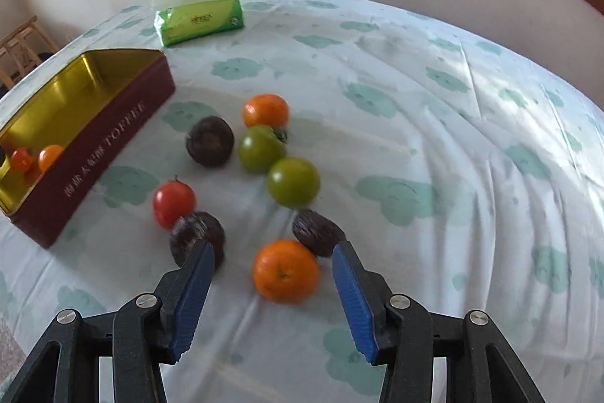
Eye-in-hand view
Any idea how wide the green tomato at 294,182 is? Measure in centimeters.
3.6 centimeters
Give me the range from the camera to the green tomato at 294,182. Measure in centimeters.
18.3 centimeters
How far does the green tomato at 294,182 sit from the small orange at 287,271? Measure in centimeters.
6.0 centimeters
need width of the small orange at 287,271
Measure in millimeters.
38 millimeters
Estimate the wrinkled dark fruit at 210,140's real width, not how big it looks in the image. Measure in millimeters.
40 millimeters
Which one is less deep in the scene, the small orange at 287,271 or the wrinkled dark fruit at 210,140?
the small orange
